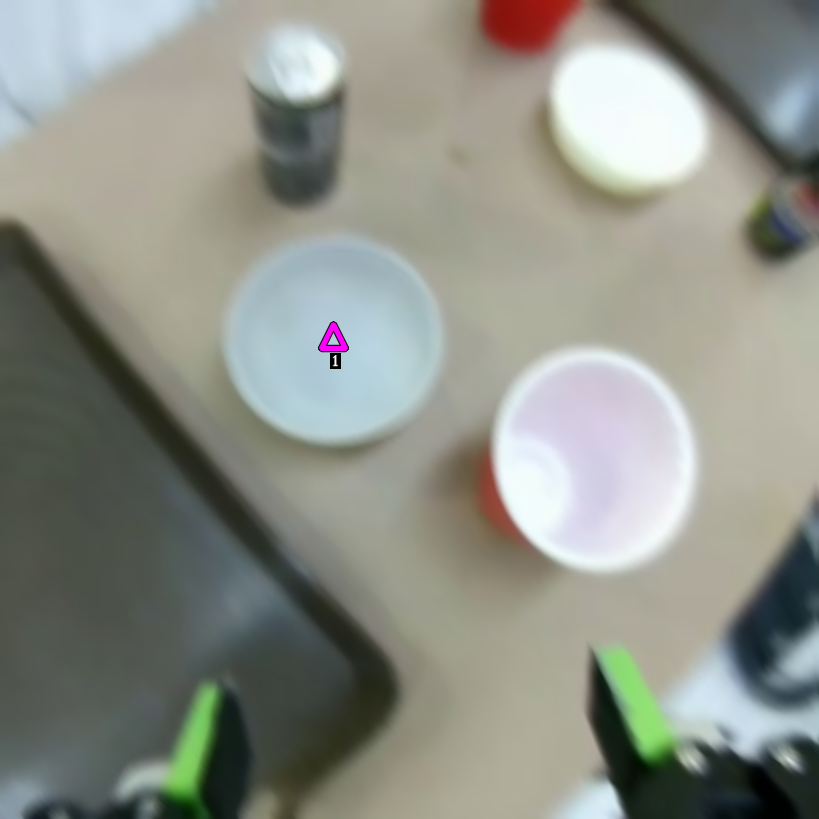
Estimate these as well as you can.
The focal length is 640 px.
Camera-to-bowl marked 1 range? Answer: Somewhere near 35 cm.
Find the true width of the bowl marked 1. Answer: Maybe 12 cm.
